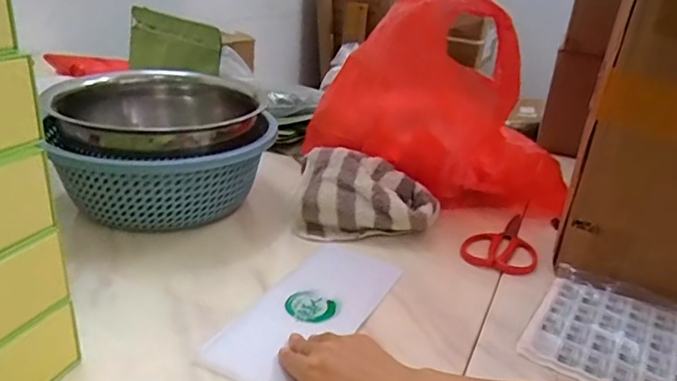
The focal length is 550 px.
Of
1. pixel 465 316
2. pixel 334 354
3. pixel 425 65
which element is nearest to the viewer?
pixel 334 354

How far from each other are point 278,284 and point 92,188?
9.80 inches

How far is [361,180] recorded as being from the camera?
2.413ft

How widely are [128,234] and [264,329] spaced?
0.259 meters

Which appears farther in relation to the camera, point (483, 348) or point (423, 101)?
point (423, 101)

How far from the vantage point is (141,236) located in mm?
711

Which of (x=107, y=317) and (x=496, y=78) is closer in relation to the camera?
(x=107, y=317)

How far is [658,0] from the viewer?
0.535m

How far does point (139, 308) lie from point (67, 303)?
11.4 centimetres

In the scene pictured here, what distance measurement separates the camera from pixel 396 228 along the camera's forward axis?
2.426 ft

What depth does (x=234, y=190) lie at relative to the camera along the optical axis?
72.9cm

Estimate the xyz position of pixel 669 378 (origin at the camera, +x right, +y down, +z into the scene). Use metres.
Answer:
(0.319, 0.181, 0.517)

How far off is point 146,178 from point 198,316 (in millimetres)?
179

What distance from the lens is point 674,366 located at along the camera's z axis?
537mm

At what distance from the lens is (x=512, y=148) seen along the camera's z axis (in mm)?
803

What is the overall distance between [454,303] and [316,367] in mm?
237

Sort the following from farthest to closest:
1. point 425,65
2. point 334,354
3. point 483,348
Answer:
point 425,65, point 483,348, point 334,354

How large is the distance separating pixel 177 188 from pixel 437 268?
0.334 metres

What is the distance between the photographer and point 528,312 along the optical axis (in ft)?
1.992

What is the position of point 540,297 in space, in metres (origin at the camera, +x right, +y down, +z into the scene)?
(0.235, 0.125, 0.631)

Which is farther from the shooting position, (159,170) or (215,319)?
(159,170)

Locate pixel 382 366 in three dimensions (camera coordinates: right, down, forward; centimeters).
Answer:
(3.5, 13.9, 43.4)

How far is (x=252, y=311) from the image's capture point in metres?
0.584
